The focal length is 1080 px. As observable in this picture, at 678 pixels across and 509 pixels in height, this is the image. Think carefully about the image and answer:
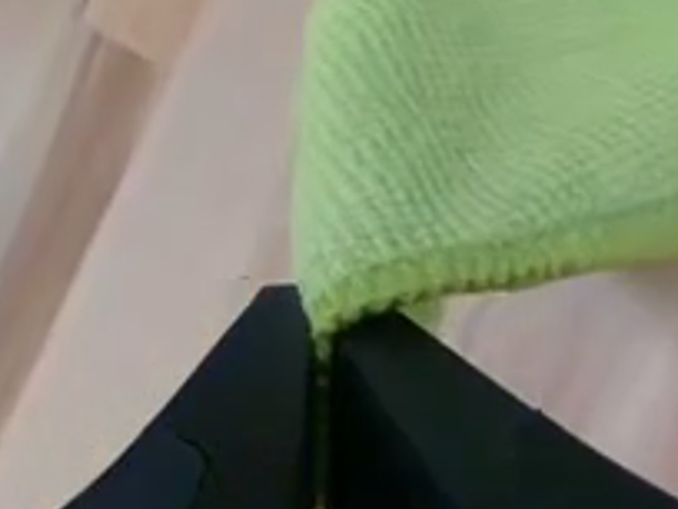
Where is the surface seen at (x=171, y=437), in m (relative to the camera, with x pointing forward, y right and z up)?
(0.072, -0.011, -0.012)

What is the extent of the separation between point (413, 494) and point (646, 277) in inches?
5.58

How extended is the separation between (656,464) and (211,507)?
15.4cm

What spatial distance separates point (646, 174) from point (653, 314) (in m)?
0.09

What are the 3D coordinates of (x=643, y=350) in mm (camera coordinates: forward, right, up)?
(205, 54, -17)

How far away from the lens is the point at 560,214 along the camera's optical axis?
0.12m

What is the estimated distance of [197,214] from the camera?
257 millimetres

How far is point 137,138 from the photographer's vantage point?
26.8 centimetres

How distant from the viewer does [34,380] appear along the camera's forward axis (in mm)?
278

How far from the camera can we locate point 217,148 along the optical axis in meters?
0.26

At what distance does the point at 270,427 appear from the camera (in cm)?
7.4

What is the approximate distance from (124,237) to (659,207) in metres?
0.17

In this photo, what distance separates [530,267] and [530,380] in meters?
0.11

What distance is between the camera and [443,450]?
0.07 meters

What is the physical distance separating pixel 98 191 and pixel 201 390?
20.1 cm

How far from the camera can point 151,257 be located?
26.3 cm

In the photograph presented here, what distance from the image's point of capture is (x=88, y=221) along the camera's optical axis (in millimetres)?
274

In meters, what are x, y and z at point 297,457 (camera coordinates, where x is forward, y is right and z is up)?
(0.071, -0.003, -0.013)
